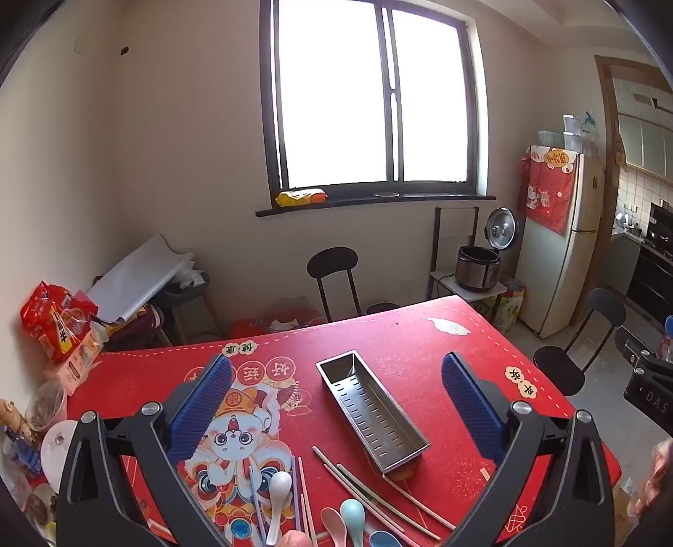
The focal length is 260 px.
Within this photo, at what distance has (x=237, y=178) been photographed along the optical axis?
1139 mm

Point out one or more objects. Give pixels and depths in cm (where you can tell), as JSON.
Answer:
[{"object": "red tablecloth", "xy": [421, 341], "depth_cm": 63.8}, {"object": "pink spoon", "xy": [332, 522]}, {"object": "perforated steel utensil tray", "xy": [370, 410], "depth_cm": 46.6}, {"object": "blue spoon", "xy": [385, 540]}, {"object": "mint spoon", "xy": [352, 516]}, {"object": "white spoon", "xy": [279, 492], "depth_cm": 30.3}]

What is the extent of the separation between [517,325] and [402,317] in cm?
157.9

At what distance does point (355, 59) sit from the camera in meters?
1.065

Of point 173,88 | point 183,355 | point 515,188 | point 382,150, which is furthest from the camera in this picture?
point 515,188

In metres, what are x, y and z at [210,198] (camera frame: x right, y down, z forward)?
(-0.618, -0.407, 1.139)

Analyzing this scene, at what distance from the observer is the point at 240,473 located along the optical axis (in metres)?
0.343

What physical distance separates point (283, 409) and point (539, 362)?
1.044m

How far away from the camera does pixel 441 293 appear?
157.9 centimetres

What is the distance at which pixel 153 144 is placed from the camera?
931 mm

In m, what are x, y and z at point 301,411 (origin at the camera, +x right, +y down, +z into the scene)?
(-0.066, 0.264, 0.474)

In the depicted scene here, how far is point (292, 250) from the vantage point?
1.347 metres

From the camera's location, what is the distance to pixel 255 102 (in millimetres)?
1002

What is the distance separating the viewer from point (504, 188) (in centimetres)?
151.4

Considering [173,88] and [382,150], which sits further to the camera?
[382,150]

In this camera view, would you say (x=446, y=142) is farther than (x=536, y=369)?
Yes

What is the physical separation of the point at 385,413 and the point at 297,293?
3.496 feet

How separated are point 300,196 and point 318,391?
99.3 centimetres
